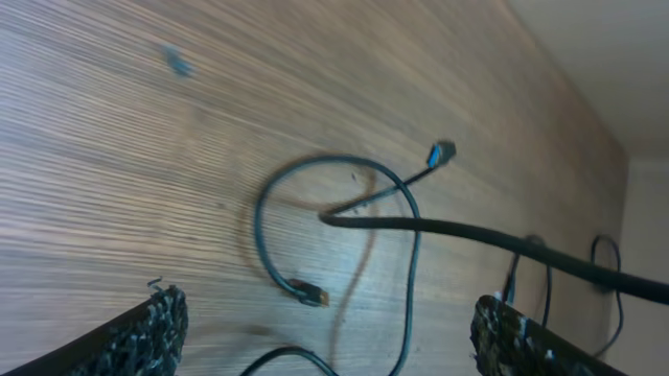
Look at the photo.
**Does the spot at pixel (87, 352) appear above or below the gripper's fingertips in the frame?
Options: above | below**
below

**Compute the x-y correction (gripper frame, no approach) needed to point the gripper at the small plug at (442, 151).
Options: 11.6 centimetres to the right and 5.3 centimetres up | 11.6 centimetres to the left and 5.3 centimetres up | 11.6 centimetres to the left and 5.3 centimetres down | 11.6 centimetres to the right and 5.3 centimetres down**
11.6 centimetres to the right and 5.3 centimetres down

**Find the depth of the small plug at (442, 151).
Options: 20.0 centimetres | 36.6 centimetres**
36.6 centimetres

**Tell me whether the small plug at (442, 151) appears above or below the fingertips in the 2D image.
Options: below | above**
above

